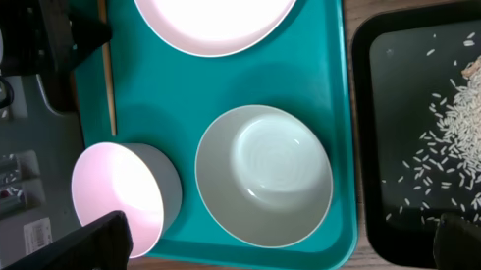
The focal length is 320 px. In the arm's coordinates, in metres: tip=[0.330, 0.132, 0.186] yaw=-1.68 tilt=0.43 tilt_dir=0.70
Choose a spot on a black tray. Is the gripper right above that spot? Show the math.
Black tray: at (400, 238)
Going straight down, the gripper lands at: (350, 125)
Gap right in the image ≈ 0.045 m
Gap up in the image ≈ -0.096 m
Image right, in the arm's axes = (cos(yaw), sin(yaw)) = (cos(-1.68), sin(-1.68)) = (-0.109, -0.994)
Image up, in the arm's axes = (-sin(yaw), cos(yaw)) = (0.994, -0.109)
Move = gap right × image right + gap up × image up = 0.045 × (-0.109, -0.994) + (-0.096) × (0.994, -0.109) = (-0.100, -0.034) m
Goal = tip + move = (0.330, 0.132) + (-0.100, -0.034) = (0.230, 0.098) m
Distance to move = √((-0.100)² + (-0.034)²) = 0.106 m
Lined up (within 0.02 m)? 0.106 ≥ 0.02, so no
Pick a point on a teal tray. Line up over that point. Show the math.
Teal tray: at (178, 88)
Going straight down, the gripper lands at: (350, 125)
Gap right in the image ≈ -0.179 m
Gap up in the image ≈ 0.026 m
Image right, in the arm's axes = (cos(yaw), sin(yaw)) = (cos(-1.68), sin(-1.68)) = (-0.109, -0.994)
Image up, in the arm's axes = (-sin(yaw), cos(yaw)) = (0.994, -0.109)
Move = gap right × image right + gap up × image up = -0.179 × (-0.109, -0.994) + 0.026 × (0.994, -0.109) = (0.045, 0.175) m
Goal = tip + move = (0.330, 0.132) + (0.045, 0.175) = (0.375, 0.307) m
Distance to move = √(0.045² + 0.175²) = 0.181 m
Lined up before moving (within 0.02 m)? 0.181 ≥ 0.02, so no
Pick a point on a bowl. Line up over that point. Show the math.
Bowl: at (265, 183)
Going straight down, the gripper lands at: (350, 125)
Gap right in the image ≈ -0.079 m
Gap up in the image ≈ -0.062 m
Image right, in the arm's axes = (cos(yaw), sin(yaw)) = (cos(-1.68), sin(-1.68)) = (-0.109, -0.994)
Image up, in the arm's axes = (-sin(yaw), cos(yaw)) = (0.994, -0.109)
Move = gap right × image right + gap up × image up = -0.079 × (-0.109, -0.994) + (-0.062) × (0.994, -0.109) = (-0.053, 0.085) m
Goal = tip + move = (0.330, 0.132) + (-0.053, 0.085) = (0.277, 0.217) m
Distance to move = √((-0.053)² + 0.085²) = 0.100 m
Lined up before moving (within 0.02 m)? 0.100 ≥ 0.02, so no
